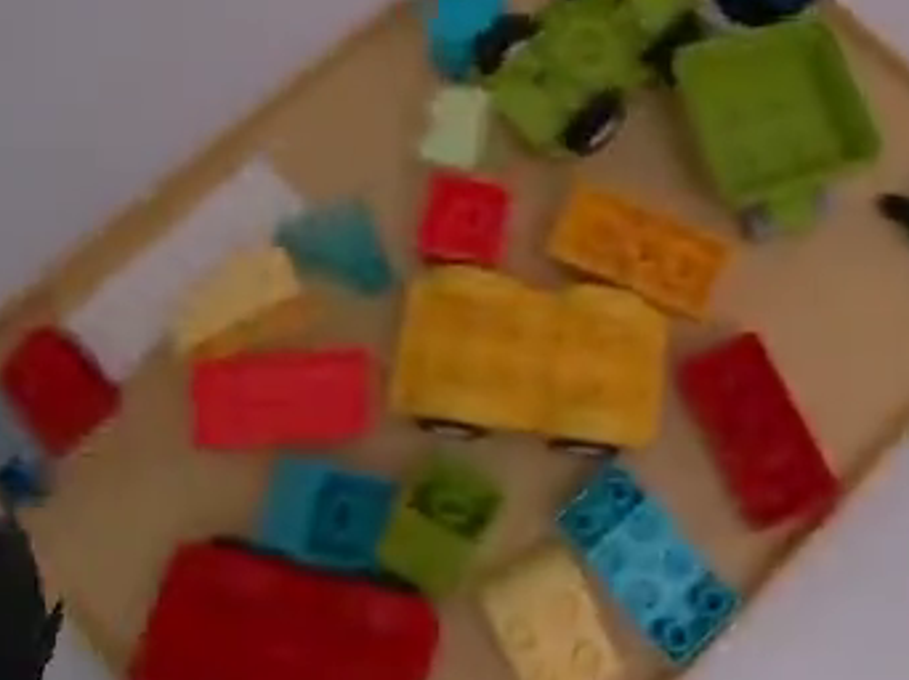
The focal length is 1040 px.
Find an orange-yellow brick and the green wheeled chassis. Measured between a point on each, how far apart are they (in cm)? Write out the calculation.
Orange-yellow brick: at (644, 248), depth: about 39.4 cm
Green wheeled chassis: at (591, 54), depth: about 41.7 cm
Offset across the image: about 7.9 cm
Depth offset = 41.7 - 39.4 = 2.3 cm
Total distance = sqrt(offset across the image^2 + depth offset^2) = sqrt(7.9^2 + 2.3^2) = 8.2 cm
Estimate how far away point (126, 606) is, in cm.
36.4
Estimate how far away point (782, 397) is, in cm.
37.2
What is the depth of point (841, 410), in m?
0.394
